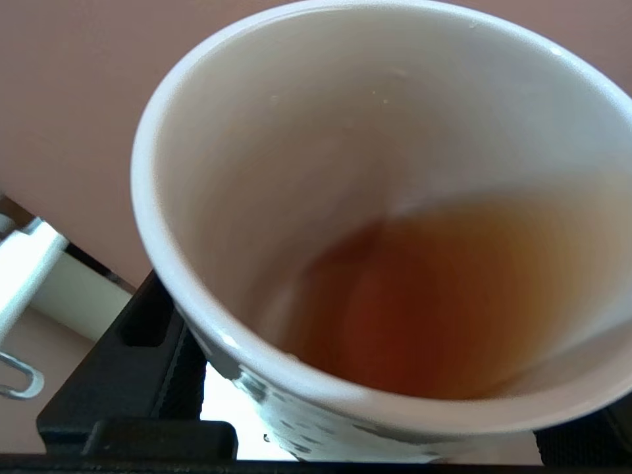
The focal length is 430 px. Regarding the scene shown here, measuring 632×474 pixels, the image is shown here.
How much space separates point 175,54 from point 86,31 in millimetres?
48

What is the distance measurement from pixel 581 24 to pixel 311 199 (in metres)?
0.22

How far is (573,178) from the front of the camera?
91mm

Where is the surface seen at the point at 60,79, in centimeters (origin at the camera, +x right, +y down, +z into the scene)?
(-15.4, -9.5, 25.9)

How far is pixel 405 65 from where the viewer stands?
10.2 centimetres

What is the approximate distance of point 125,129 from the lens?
279mm

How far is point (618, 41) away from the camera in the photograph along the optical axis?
0.25m

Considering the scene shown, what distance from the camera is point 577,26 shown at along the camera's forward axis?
0.24 meters

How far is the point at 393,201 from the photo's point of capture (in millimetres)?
137

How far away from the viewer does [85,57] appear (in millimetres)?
249

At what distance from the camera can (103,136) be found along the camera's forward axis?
0.28 metres

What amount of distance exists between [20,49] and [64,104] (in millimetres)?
36

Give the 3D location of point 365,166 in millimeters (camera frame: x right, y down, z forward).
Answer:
(15, -21, 128)

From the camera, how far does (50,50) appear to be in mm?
247

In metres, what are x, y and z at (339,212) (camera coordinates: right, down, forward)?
(0.008, -0.008, 0.142)

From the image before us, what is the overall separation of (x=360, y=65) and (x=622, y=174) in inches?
2.37
